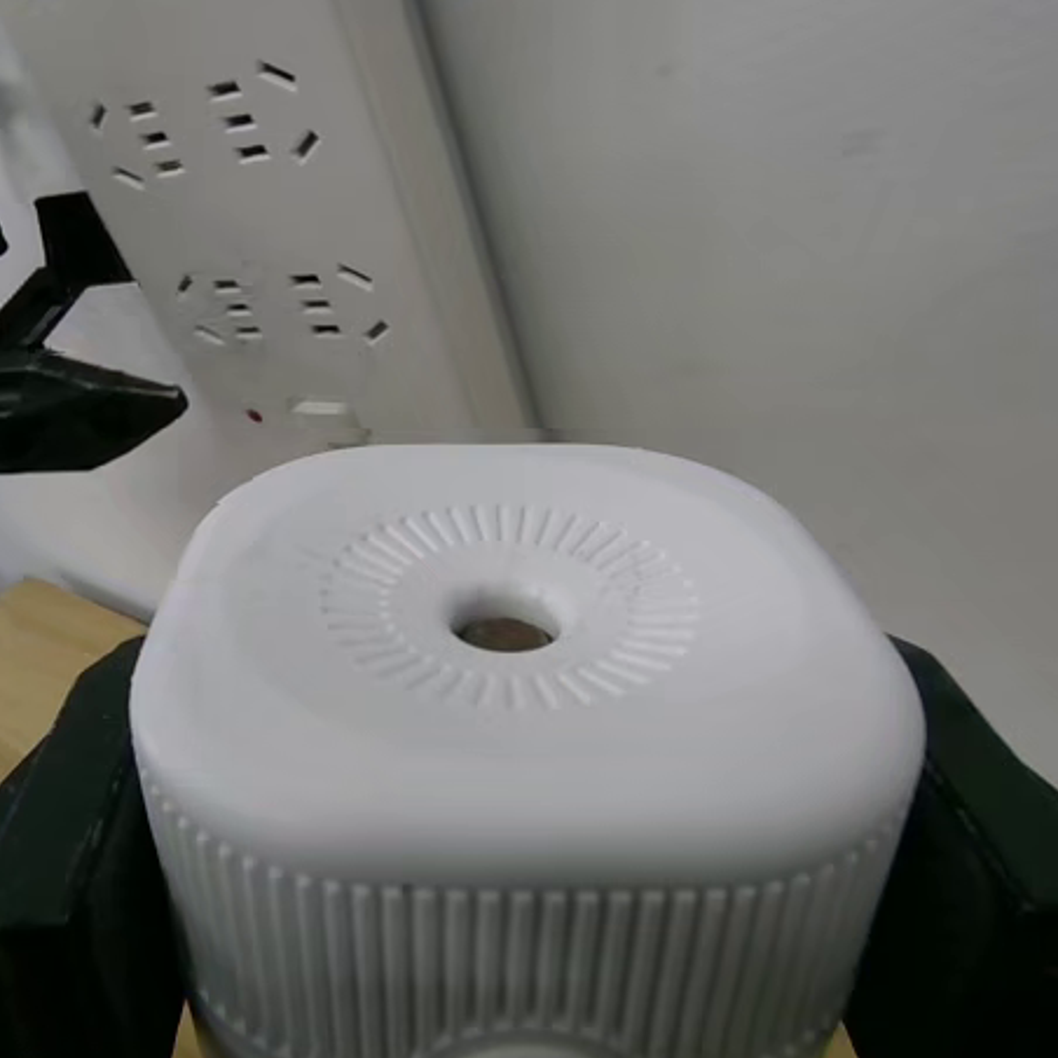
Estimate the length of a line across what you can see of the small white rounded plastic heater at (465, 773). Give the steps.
True span ≈ 5.3 cm
Edge pixels: (143, 773), (916, 773)
Span in pixels = 916 - 143 = 773 px
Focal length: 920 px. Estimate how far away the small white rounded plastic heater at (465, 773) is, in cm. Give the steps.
Distance from the camera = focal length * true span / span in pixels = 920 * 5.3 / 773 = 6.3 cm
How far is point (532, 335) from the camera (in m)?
0.217
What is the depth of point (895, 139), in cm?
14.3
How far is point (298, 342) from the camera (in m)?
0.224
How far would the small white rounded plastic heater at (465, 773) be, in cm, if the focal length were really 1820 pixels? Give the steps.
Distance from the camera = focal length * true span / span in pixels = 1820 * 5.3 / 773 = 12.5 cm
